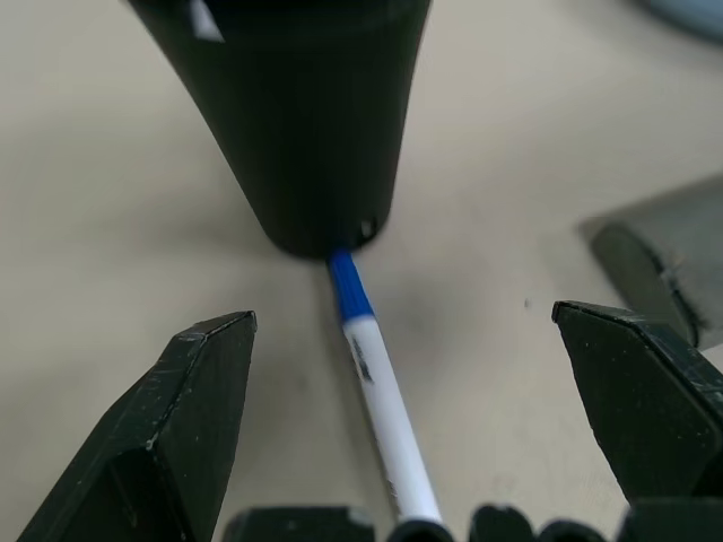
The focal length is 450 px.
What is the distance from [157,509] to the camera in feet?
0.200

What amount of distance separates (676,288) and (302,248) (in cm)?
14.7

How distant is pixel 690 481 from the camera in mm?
63

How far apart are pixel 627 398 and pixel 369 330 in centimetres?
11.0

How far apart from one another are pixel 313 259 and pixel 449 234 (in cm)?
6.3

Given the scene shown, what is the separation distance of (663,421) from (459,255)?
13.7cm

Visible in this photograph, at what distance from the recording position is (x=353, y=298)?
0.184 meters

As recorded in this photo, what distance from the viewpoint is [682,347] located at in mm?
71

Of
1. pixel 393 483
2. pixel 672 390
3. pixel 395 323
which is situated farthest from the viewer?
pixel 395 323

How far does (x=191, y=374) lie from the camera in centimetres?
6.9

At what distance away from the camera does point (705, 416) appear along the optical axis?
62mm

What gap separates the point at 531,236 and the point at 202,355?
170mm

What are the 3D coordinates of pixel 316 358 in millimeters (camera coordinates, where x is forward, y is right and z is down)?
(181, -19, 34)

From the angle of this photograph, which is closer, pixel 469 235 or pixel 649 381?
pixel 649 381

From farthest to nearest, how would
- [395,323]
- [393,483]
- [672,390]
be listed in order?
[395,323] → [393,483] → [672,390]

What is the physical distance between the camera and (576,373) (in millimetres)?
95

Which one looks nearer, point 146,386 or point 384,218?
point 146,386

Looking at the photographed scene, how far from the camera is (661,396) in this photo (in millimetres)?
68

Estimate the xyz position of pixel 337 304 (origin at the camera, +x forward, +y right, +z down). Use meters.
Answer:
(0.191, -0.011, 0.013)

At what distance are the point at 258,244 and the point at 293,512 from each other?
16.3 centimetres

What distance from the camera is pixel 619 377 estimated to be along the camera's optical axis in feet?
0.261

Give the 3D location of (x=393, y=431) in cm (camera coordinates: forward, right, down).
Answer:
(16.2, 1.1, 5.7)
